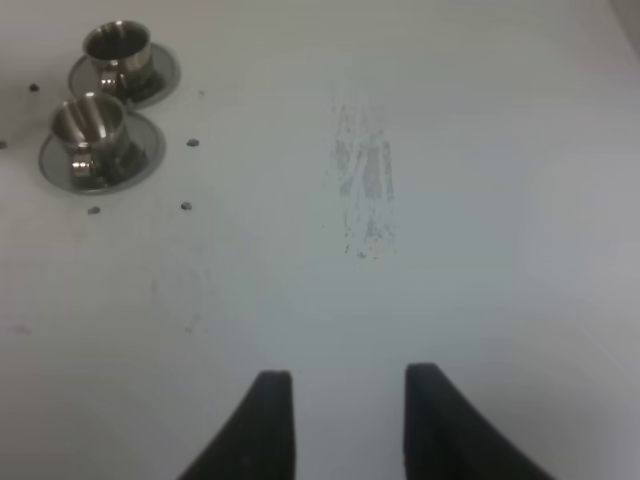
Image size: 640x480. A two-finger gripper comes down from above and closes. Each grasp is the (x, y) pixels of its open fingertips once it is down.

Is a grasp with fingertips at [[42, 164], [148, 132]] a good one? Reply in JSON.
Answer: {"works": true}

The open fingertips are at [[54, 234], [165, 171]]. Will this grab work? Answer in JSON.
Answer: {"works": false, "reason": "misses"}

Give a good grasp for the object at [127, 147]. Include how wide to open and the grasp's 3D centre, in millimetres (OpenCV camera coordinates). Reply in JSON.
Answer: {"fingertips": [[34, 161], [151, 132]], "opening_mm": 89, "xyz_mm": [-174, -76, 473]}

